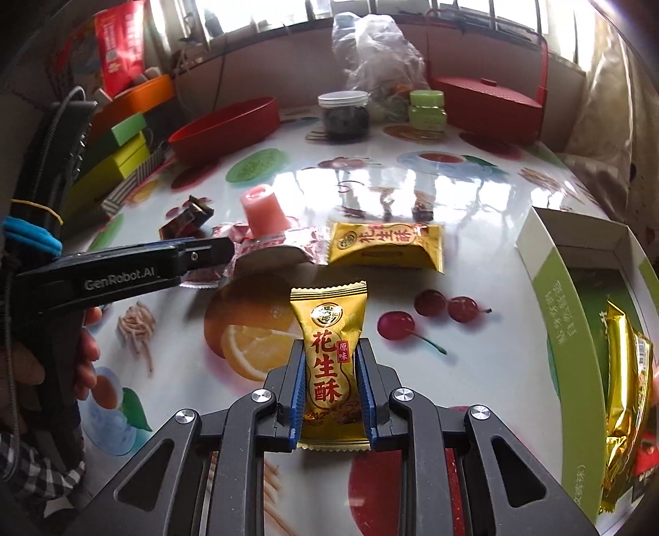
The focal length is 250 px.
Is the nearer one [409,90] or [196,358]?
[196,358]

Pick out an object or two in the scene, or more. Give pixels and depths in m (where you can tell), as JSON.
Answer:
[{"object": "green-and-white box", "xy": [572, 313]}, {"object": "gold packet", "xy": [626, 396]}, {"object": "yellow peanut crisp packet", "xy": [329, 358], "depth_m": 0.105}]

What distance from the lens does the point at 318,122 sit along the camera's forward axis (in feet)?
1.239

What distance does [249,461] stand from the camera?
51 mm

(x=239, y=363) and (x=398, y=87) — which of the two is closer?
(x=239, y=363)

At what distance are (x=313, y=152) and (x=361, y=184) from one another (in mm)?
109

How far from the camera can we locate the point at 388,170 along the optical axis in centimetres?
23.8

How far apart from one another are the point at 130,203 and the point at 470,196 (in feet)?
1.627

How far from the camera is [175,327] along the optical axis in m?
0.158

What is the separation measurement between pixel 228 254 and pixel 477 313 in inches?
6.50

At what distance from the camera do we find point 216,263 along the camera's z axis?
0.157 metres

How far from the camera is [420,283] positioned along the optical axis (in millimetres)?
149

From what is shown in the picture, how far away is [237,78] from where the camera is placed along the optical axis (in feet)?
1.491

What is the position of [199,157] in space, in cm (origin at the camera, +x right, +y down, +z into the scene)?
(-20.9, -20.0, 33.9)

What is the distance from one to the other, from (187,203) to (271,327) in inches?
8.74

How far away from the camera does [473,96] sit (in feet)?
0.842

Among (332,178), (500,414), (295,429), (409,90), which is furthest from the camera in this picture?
(409,90)

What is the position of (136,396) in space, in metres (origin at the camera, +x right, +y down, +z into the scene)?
(-0.134, 0.081, 0.126)
